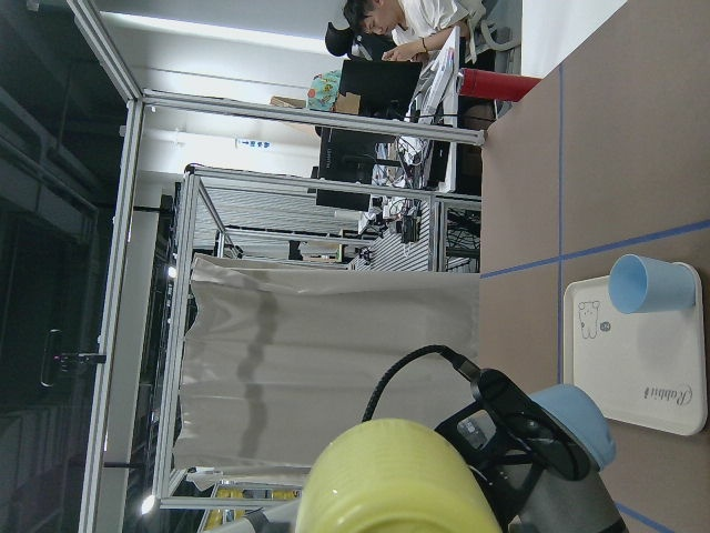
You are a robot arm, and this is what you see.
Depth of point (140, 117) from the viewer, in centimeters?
128.1
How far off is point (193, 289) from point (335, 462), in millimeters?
1661
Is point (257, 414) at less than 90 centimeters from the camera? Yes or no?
No
